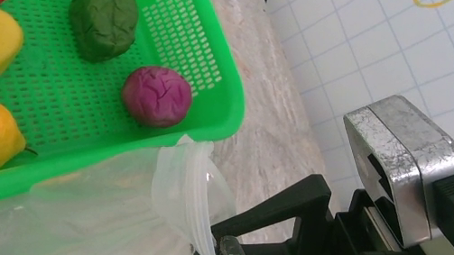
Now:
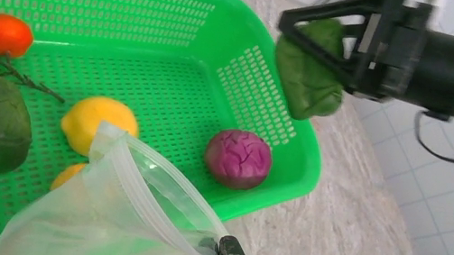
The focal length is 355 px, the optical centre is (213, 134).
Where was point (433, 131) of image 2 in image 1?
[355, 81]
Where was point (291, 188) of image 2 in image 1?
[214, 130]
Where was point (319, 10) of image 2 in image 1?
moved
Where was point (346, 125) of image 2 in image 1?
[276, 74]
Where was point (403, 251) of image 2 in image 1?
hidden
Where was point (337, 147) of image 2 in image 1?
[266, 94]
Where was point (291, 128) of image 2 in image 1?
[217, 72]
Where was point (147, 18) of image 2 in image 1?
out of view
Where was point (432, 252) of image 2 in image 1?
[348, 192]
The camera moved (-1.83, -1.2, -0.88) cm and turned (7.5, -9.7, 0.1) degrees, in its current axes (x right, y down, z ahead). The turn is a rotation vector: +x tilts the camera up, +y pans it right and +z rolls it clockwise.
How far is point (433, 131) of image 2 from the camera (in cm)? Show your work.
In image 1: (355, 81)
Lens distortion: small
Without the rotation = (355, 81) rotated by (-7.5, 9.7, -0.1) degrees = (428, 125)
Disparity in y = 125 - 131 = -6 px, too small to triangulate
Estimated depth ~ 70.3 cm
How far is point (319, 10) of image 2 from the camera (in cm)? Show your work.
In image 1: it moved, so can't triangulate
Estimated depth ~ 26.1 cm
